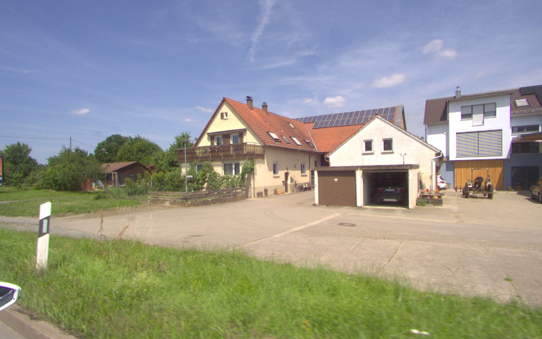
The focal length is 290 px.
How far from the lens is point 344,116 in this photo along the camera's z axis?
1627 inches

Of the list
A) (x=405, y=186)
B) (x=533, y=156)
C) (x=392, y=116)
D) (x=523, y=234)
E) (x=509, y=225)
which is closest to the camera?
(x=523, y=234)

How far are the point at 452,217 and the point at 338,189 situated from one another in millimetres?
6468

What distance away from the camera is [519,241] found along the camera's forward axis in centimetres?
919

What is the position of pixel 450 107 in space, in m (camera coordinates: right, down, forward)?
(18.97, -6.30, 30.18)

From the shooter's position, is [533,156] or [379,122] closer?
[379,122]

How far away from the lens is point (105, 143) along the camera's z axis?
75427mm

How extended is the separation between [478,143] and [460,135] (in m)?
1.77

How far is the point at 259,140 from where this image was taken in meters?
26.7

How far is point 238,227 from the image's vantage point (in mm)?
11372

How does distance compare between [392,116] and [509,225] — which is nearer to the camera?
[509,225]

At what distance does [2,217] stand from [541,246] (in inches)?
875

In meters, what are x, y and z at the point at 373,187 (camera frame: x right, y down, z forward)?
(7.39, 1.23, 20.60)

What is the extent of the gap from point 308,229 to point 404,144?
565 inches

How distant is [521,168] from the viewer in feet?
90.3

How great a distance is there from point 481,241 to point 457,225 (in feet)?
10.2

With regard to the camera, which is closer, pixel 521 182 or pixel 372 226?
pixel 372 226

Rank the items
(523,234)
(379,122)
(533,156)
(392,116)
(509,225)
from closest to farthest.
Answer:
(523,234) < (509,225) < (379,122) < (533,156) < (392,116)

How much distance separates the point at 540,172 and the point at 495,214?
17.9m

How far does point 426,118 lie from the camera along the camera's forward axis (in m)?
32.5

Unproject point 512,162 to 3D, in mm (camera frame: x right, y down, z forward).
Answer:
(23683, -626, 27845)

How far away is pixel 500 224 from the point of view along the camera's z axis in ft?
41.3

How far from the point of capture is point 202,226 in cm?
1158
